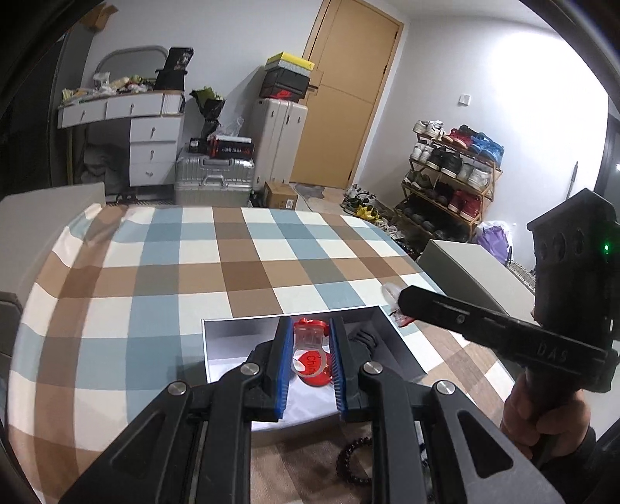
(1) Which of the point at (509, 227) and the point at (132, 211) is at the greater distance from the camera?
Solution: point at (509, 227)
(2) I need to know which of the point at (249, 128) and the point at (214, 95) is farther from the camera.
Solution: point at (249, 128)
(3) How far off is the point at (489, 365) from whoever took this picture? Give it in metres. Just the number.
Solution: 0.29
